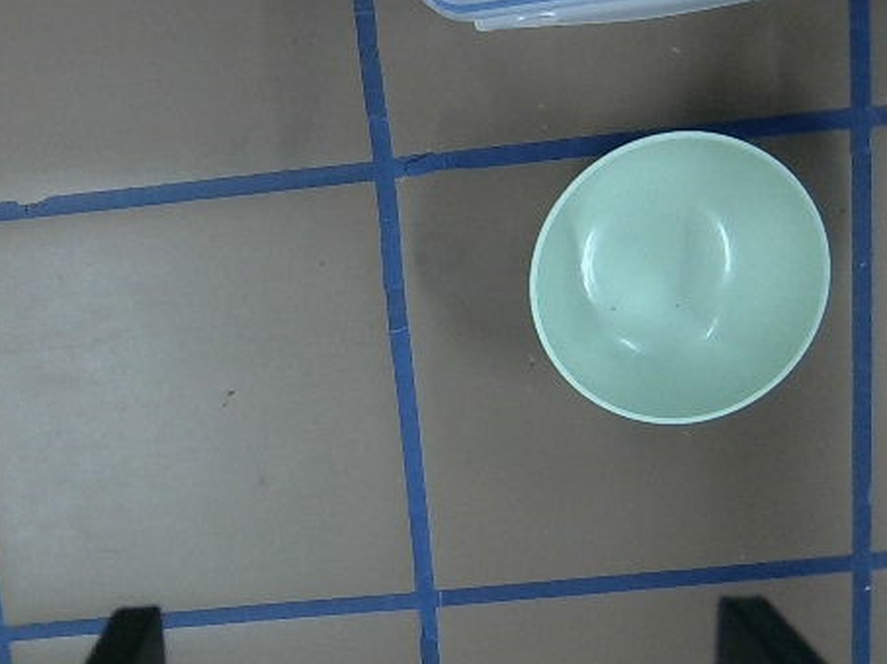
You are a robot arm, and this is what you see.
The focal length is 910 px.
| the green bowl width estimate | 13 centimeters |
